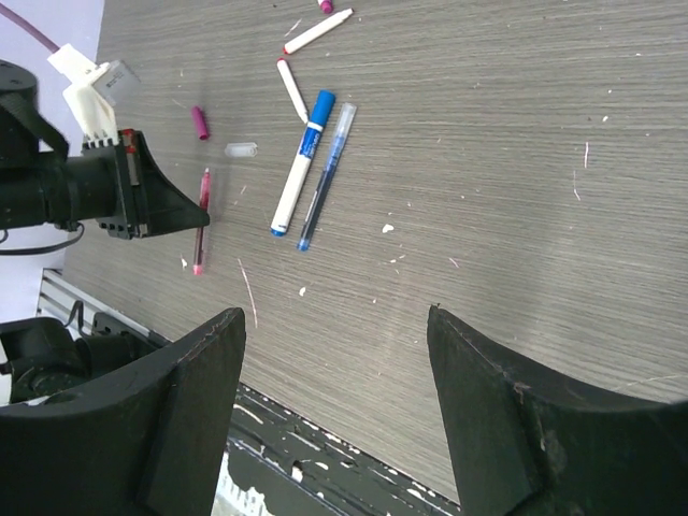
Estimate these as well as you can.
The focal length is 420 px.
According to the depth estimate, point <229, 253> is 47 cm from the camera.
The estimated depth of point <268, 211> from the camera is 44 cm.
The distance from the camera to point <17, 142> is 30 cm.
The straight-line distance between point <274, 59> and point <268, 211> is 16 cm.
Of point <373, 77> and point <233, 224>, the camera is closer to point <373, 77>.
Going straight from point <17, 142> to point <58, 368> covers 26 cm.
